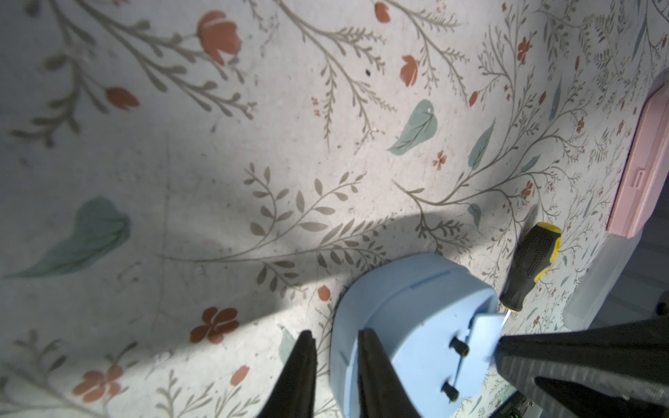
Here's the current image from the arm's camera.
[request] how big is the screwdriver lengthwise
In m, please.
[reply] My estimate is 0.082 m.
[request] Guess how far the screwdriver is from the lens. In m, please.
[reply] The camera is 0.203 m from the screwdriver.
